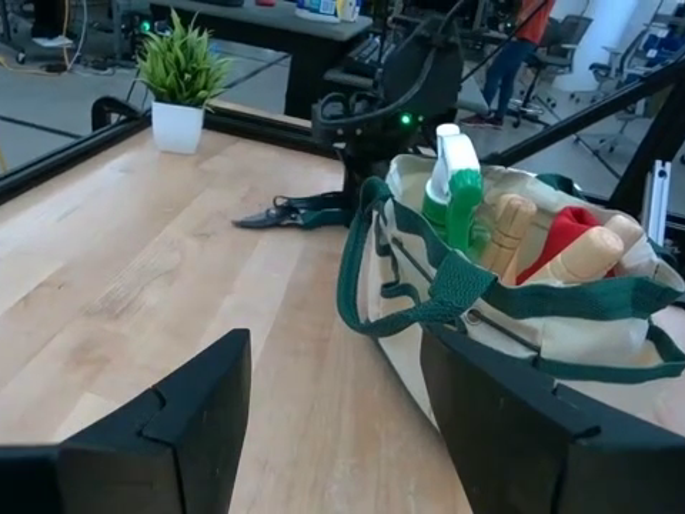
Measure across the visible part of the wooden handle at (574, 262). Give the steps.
True span ≈ 1.8 cm
Opposite edges: (563, 249), (589, 280)
Span in pixels = √((589 - 563)² + (280 - 249)²) = 40 px
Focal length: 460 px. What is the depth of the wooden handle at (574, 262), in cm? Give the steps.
Distance = focal length · true span / span in pixels = 460 · 1.8 / 40 = 20.7 cm
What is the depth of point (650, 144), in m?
0.635
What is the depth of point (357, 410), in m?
0.313
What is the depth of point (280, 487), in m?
0.258
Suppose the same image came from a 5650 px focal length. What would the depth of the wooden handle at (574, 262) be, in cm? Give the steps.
Distance = focal length · true span / span in pixels = 5650 · 1.8 / 40 = 254.2 cm
